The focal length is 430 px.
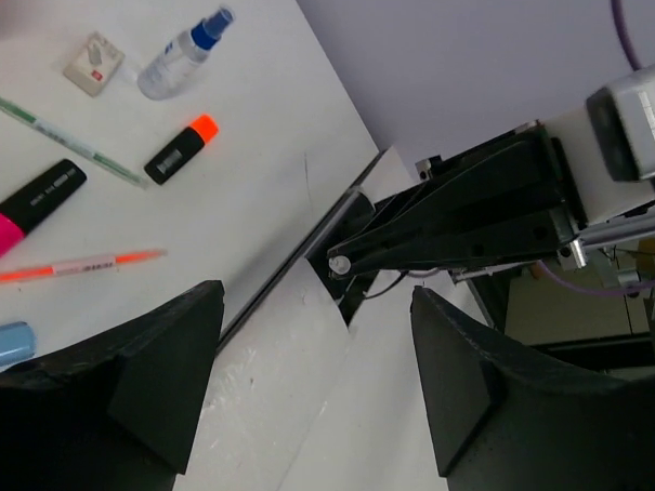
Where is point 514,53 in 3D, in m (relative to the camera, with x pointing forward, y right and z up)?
(0.663, 0.296, 0.304)

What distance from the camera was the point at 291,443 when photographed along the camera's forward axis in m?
0.458

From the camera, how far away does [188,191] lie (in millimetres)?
442

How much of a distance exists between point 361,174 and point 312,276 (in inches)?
10.29

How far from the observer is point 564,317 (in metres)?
3.224

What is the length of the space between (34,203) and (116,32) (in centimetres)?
21.5

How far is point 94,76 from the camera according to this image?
37.5 centimetres

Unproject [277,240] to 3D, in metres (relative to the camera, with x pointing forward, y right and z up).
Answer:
(0.527, -0.061, 0.006)

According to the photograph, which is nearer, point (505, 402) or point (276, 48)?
point (505, 402)

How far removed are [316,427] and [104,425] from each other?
0.463m

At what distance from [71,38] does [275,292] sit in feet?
1.044

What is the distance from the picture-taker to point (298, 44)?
0.683 m

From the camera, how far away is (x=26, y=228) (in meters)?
0.306

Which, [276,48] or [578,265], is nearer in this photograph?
[578,265]

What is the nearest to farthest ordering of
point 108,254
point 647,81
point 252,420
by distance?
point 647,81 → point 108,254 → point 252,420

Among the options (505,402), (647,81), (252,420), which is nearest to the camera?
(505,402)

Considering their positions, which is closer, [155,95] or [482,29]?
[155,95]

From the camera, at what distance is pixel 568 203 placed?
20.9 cm

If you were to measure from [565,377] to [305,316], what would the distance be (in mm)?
463

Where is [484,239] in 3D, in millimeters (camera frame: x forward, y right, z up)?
(223, 83, 3)

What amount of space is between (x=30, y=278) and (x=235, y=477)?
0.808 ft

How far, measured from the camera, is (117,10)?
43.2cm

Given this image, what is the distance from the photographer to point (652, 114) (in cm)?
15.9
